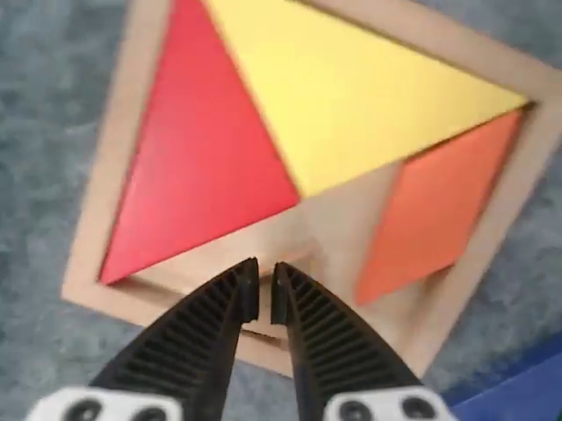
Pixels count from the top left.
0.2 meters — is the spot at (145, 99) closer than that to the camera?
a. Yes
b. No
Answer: a
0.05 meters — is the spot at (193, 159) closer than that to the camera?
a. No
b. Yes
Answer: a
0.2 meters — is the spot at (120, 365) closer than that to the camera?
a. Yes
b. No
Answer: a
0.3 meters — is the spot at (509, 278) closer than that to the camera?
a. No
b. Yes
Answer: b
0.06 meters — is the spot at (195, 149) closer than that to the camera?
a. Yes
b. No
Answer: b
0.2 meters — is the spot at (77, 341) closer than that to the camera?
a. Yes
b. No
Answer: a
